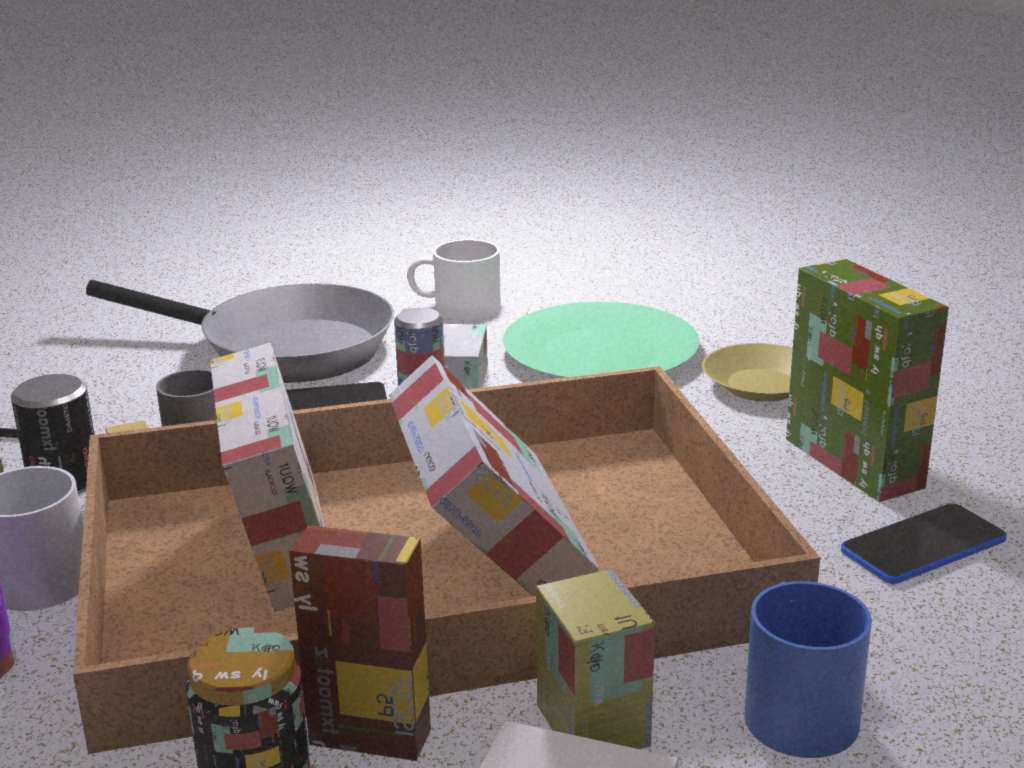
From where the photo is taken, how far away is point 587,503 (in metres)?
1.37

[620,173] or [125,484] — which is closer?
[125,484]

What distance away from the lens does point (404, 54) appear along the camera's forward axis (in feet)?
11.02

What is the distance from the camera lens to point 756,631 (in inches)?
40.06

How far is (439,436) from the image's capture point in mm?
1198

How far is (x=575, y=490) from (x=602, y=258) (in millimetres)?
696

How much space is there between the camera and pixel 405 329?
1462 millimetres

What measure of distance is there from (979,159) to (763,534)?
57.56 inches

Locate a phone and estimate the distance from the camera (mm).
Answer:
(922, 543), 1281 mm

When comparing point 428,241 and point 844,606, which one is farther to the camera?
point 428,241

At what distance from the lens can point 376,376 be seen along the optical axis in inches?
65.33

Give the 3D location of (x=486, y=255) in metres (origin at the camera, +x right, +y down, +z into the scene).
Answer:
(-0.035, -0.174, 1.856)

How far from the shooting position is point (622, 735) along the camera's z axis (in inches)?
40.43

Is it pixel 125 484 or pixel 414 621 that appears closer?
pixel 414 621

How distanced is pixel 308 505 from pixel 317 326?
65.3 cm

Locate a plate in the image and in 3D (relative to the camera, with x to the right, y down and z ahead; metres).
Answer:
[599, 338], at (0.111, -0.058, 1.742)

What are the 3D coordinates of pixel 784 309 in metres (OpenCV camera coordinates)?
(0.364, -0.100, 1.829)

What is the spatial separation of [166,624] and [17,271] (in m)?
1.00

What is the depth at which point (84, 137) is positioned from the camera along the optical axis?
2700 mm
